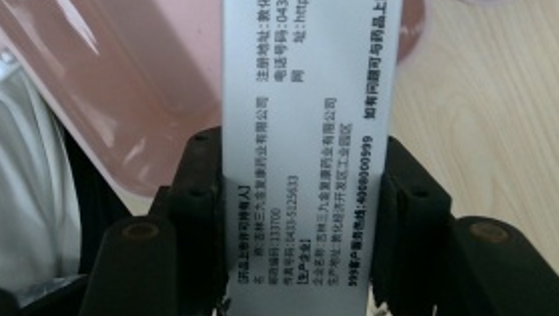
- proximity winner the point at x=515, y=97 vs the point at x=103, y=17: The point at x=103, y=17
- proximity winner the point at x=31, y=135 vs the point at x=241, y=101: The point at x=241, y=101
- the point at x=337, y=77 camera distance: 3.0 inches
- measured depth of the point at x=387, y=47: 3.0 inches
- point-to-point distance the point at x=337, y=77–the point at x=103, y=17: 10.0 inches
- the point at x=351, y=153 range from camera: 3.2 inches
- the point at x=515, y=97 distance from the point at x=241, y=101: 12.5 inches
